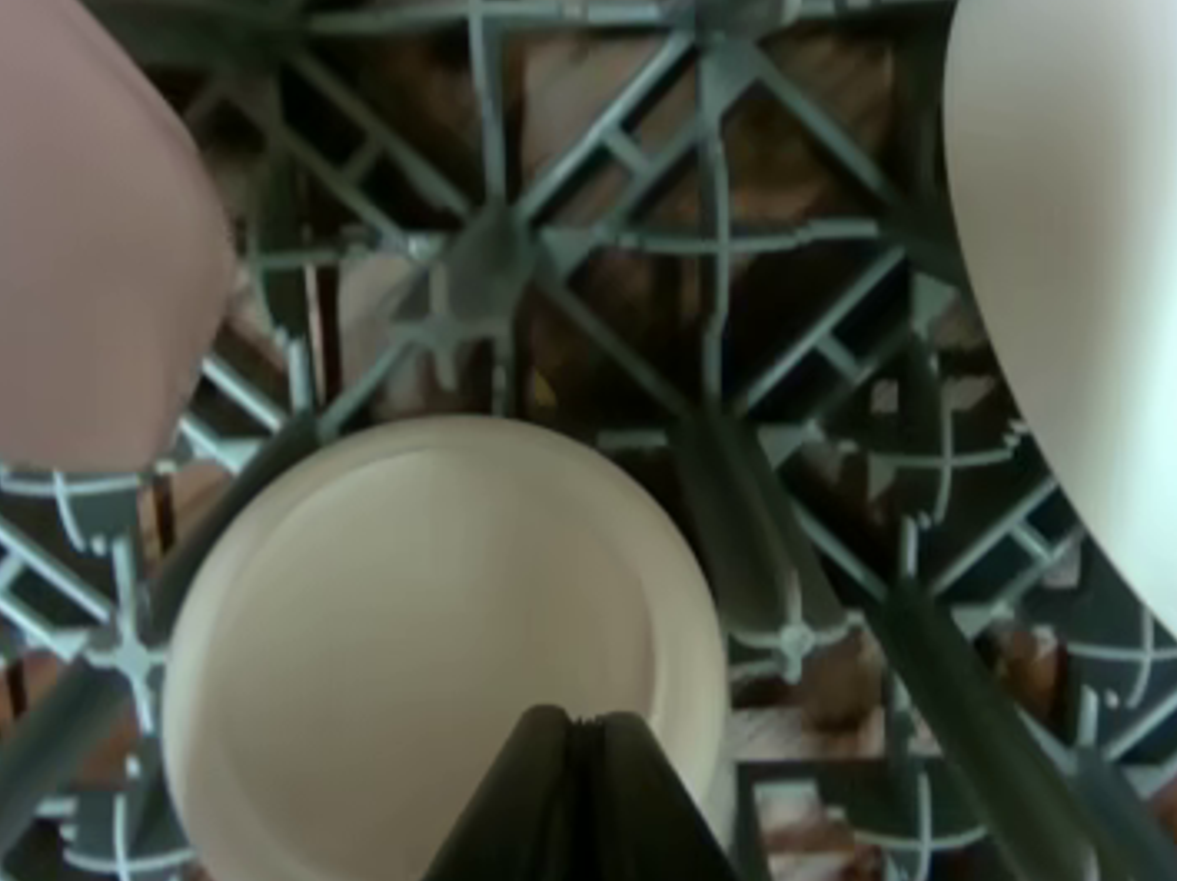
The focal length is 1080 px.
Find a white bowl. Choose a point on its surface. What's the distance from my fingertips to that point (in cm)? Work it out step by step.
Where the fingertips would meet: at (577, 771), depth: about 9.5 cm
White bowl: at (450, 580), depth: about 12.8 cm
Ahead = object depth - fingertip depth = 12.8 - 9.5 = 3.3 cm
Right of the fingertips: about -1.5 cm
Down from the fingertips: about -1.0 cm
Straight-line distance = sqrt(ahead^2 + right^2 + down^2) = sqrt(3.3^2 + (-1.5)^2 + (-1.0)^2) = 3.8 cm
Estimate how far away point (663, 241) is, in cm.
17.2
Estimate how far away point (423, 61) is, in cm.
18.6
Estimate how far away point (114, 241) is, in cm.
6.8
